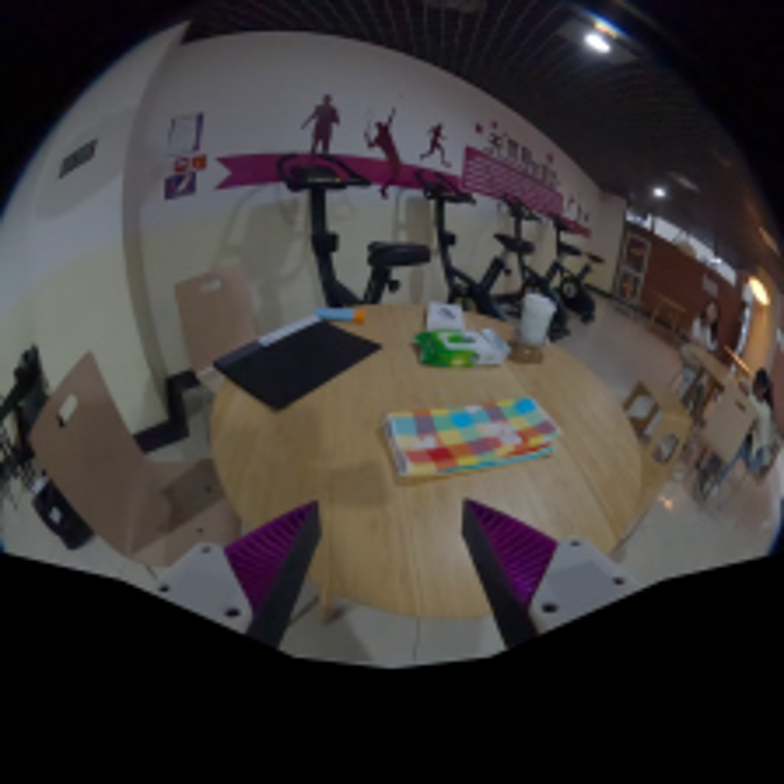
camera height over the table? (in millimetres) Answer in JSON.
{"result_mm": 339}
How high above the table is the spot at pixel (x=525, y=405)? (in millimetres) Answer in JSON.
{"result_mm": 24}
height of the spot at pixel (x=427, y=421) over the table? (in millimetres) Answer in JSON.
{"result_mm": 16}
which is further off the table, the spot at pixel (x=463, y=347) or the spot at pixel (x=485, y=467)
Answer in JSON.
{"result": "spot at pixel (x=463, y=347)"}
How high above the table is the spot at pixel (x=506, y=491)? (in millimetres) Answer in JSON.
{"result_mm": 0}
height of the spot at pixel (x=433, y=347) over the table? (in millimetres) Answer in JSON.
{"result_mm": 25}
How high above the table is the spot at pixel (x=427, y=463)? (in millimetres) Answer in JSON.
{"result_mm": 15}
